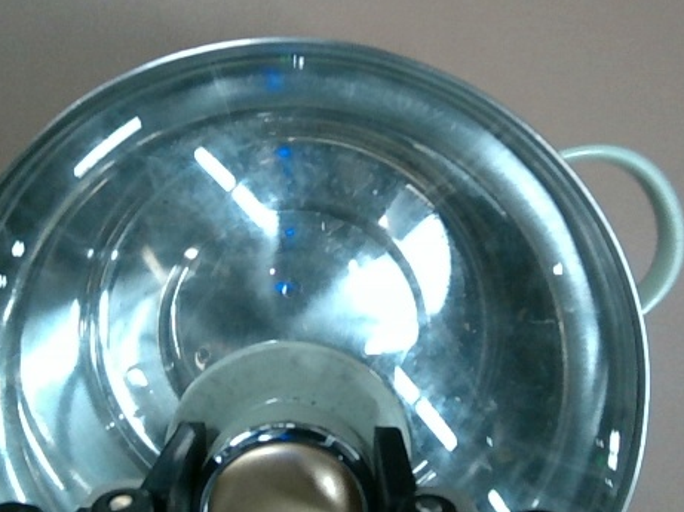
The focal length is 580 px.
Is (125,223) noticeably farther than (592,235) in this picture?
Yes

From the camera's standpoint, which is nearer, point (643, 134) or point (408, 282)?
point (408, 282)

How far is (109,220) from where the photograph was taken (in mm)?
227

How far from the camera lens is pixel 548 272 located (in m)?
0.22

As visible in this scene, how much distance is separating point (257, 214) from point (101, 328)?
0.282ft

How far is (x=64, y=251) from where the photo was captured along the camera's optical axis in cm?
21.9

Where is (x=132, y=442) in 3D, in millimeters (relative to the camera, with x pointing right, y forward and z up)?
(-90, 243, -80)

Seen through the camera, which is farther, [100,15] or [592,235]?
[100,15]

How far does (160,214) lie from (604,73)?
0.805 ft

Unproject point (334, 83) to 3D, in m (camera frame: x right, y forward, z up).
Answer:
(-0.003, 0.202, 0.060)

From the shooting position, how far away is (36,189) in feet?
0.66

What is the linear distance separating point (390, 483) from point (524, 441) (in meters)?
0.13

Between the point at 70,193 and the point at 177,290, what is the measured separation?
3.08 inches

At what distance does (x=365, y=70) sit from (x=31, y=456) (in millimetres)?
192

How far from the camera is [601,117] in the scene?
0.32 metres

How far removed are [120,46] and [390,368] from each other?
0.22 meters

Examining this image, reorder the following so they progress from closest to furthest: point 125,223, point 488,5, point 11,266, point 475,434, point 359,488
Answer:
point 359,488 < point 11,266 < point 125,223 < point 475,434 < point 488,5

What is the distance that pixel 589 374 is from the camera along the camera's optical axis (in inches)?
8.70

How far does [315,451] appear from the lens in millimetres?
144

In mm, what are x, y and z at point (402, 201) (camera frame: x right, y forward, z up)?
(27, 254, 24)

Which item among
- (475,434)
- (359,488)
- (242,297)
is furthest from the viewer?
(242,297)

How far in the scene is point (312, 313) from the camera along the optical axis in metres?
0.28

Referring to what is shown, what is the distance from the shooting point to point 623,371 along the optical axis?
21.8 centimetres
